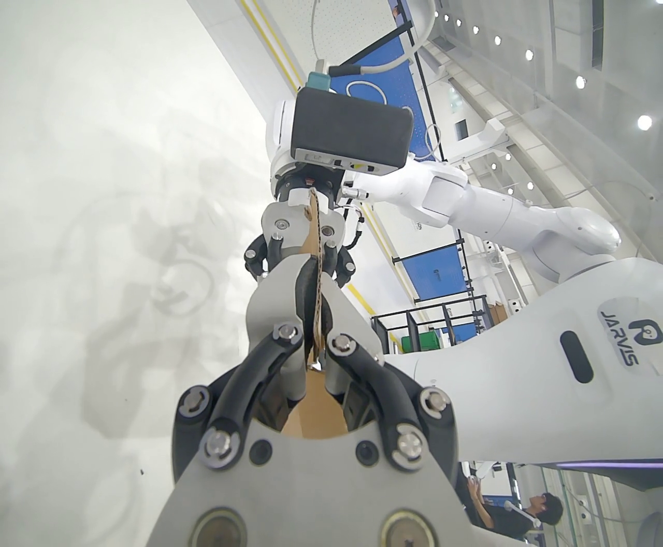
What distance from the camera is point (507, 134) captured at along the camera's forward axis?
4.452 meters

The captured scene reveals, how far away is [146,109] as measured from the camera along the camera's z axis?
0.293 meters

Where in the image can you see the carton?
[314,223]

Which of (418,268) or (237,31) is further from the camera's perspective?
(418,268)

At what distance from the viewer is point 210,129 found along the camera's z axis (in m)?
0.389

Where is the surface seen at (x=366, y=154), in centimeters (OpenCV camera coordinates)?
(2.7, -6.8, 13.5)

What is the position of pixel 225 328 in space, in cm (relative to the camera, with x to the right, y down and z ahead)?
(-12.1, 6.6, 32.5)

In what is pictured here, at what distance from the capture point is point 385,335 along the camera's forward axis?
2.650m

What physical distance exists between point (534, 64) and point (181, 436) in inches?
243.71

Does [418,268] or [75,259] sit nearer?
[75,259]

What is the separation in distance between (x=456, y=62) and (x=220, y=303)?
7.332 m

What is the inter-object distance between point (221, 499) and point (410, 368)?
548 millimetres

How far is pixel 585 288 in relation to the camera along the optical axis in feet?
1.084

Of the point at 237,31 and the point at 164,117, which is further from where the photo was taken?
the point at 237,31

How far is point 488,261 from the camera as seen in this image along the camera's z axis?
463.6cm

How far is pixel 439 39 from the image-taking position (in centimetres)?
511.4

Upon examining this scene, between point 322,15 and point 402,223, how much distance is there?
243.8cm

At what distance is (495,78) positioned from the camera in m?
4.529
